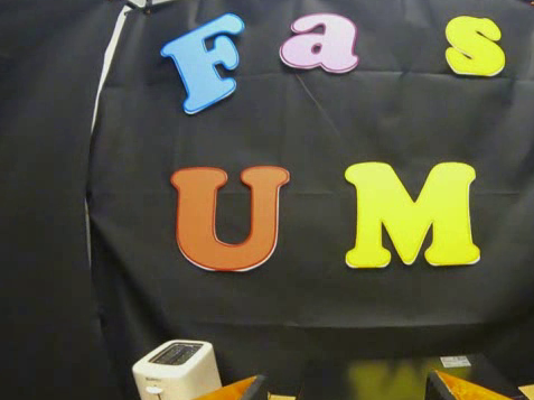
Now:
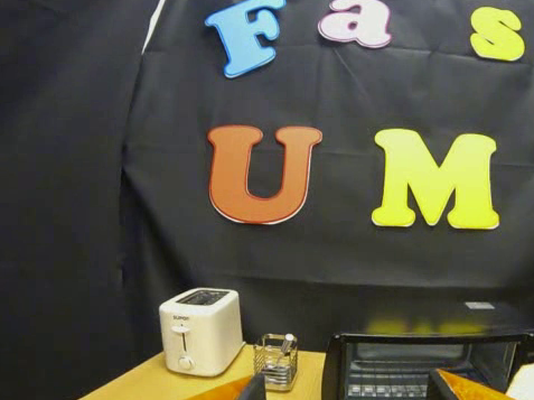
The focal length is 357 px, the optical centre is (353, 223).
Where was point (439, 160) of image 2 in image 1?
[414, 194]
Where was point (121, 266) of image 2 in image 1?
[100, 315]
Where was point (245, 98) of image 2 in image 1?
[207, 135]
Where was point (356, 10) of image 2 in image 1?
[320, 30]
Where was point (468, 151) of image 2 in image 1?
[445, 182]
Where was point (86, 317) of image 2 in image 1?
[73, 367]
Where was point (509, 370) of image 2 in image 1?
out of view
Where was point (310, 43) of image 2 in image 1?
[272, 70]
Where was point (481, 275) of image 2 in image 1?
[464, 311]
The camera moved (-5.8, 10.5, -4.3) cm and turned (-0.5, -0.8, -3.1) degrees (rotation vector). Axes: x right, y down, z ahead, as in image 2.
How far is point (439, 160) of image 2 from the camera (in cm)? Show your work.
Match in image 1: (414, 194)
Lens distortion: too large to triangulate
Depth ≈ 91.8 cm
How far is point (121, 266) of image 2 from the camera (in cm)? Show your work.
Match in image 1: (100, 315)
Lens distortion: too large to triangulate
Depth ≈ 80.9 cm
